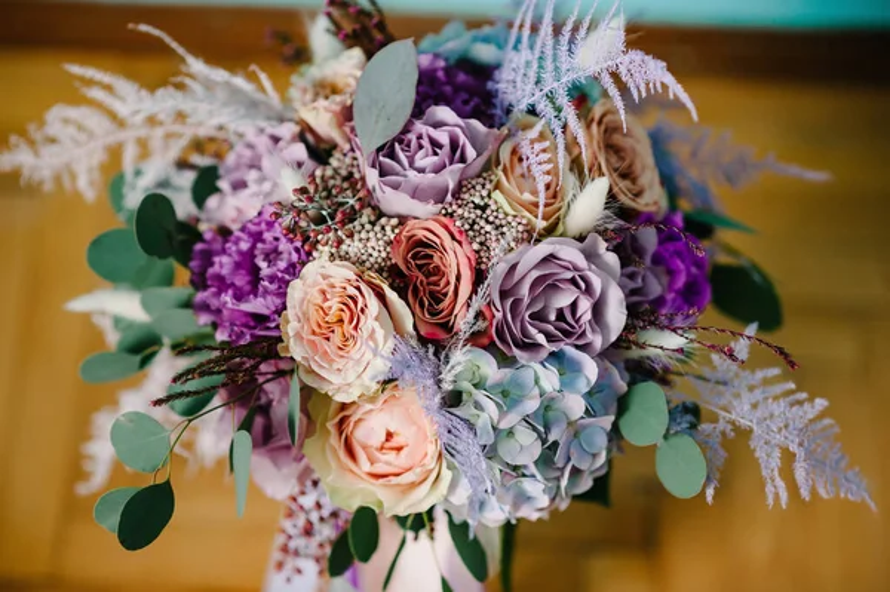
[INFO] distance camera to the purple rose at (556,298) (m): 0.574
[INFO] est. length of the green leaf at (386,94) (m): 0.057
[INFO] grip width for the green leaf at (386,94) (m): 0.028
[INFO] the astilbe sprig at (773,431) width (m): 0.065
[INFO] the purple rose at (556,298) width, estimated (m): 0.059
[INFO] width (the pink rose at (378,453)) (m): 0.075
